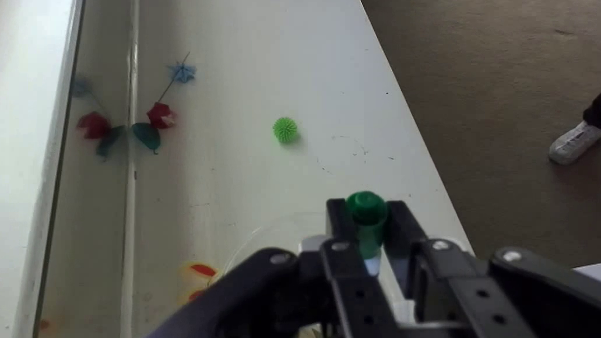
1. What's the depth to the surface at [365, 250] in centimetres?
17
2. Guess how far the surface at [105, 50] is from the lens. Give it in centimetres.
77
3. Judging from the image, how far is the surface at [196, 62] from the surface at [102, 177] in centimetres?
27
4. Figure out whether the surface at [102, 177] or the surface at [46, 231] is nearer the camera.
surface at [46, 231]
